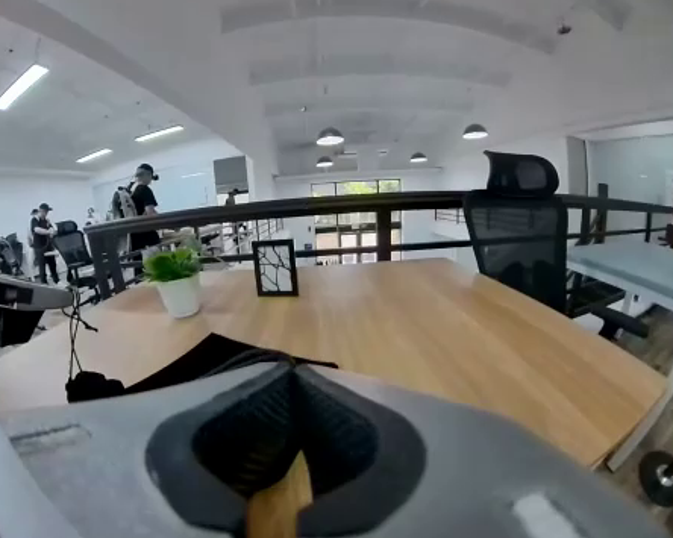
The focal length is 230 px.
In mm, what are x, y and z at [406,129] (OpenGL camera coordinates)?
(1941, 3526, -5354)

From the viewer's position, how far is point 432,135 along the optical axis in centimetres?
553.5

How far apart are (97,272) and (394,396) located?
5.159ft

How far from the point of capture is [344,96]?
4.04 metres

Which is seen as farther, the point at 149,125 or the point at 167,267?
the point at 149,125

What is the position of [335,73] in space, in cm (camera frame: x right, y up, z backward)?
(13.8, 348.9, -334.3)

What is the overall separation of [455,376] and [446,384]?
0.02 meters

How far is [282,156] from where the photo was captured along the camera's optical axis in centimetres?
574.2

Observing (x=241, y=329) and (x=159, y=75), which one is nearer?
(x=241, y=329)

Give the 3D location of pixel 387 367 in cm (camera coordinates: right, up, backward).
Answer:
(7.6, -14.2, -32.7)

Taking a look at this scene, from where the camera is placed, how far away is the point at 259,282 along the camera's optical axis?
1.898 feet

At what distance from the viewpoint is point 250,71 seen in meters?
2.90

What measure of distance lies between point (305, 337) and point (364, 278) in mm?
351

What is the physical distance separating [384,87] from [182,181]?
4996 mm

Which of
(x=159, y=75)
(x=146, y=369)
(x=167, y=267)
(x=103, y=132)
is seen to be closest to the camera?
(x=146, y=369)

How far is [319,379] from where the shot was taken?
0.308 ft

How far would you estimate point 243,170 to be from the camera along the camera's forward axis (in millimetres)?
4679

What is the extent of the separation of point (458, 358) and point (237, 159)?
18.113 ft

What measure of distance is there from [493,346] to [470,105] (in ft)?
20.80

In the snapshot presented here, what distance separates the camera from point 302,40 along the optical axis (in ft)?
8.08

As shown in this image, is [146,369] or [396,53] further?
[396,53]

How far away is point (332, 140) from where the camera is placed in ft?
12.33

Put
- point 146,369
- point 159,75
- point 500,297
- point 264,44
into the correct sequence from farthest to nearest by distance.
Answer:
point 264,44, point 159,75, point 500,297, point 146,369
